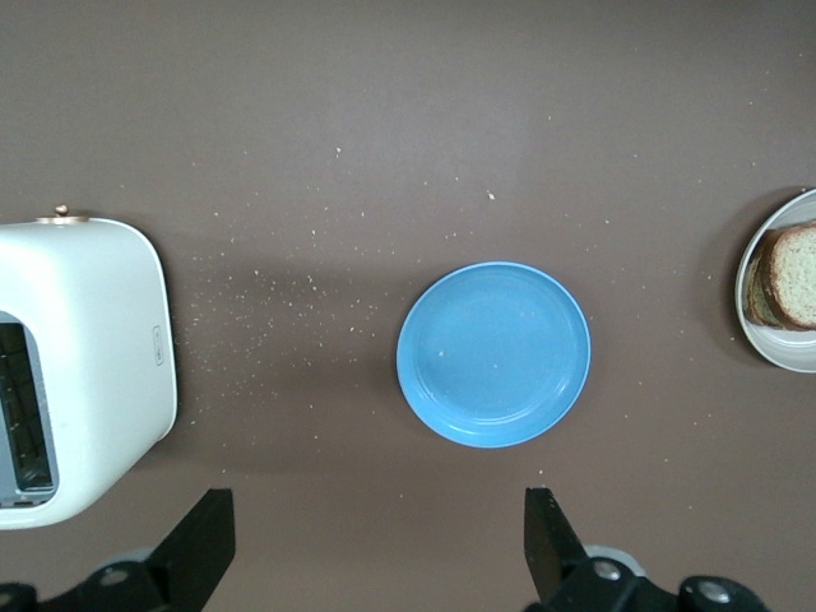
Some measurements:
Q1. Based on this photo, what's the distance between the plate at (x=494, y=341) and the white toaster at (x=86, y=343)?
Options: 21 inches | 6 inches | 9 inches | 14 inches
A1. 14 inches

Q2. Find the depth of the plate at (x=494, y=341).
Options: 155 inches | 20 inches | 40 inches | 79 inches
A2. 20 inches

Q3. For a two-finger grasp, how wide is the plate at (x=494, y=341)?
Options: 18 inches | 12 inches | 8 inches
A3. 8 inches

